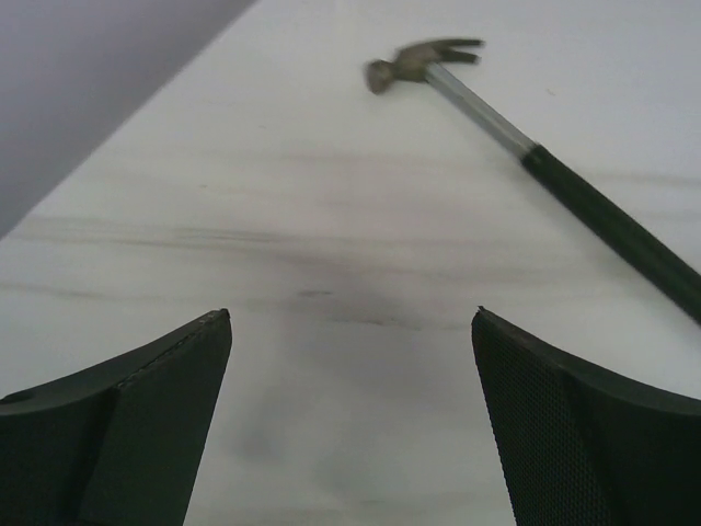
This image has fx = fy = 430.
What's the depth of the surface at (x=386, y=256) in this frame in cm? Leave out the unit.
23.1

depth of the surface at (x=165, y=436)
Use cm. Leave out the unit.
10.2

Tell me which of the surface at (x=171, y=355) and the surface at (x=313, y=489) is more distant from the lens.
surface at (x=313, y=489)

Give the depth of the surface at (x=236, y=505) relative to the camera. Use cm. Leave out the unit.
17.5

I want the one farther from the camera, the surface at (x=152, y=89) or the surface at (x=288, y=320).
surface at (x=152, y=89)

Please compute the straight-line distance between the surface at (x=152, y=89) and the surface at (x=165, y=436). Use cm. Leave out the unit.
26.1

